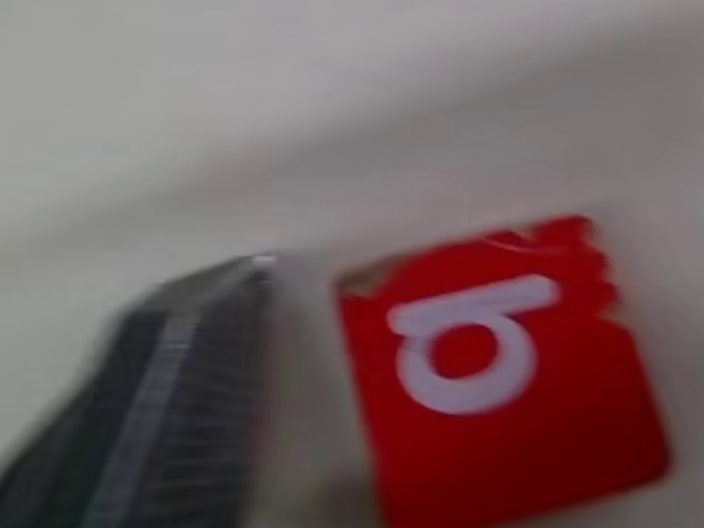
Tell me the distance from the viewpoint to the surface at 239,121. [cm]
11.5 cm
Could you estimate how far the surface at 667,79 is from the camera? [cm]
11.3 cm
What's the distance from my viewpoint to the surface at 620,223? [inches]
4.2 in
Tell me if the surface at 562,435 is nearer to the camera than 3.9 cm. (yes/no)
no
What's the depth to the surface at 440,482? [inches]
3.6 in
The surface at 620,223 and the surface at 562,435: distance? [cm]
3.0 cm
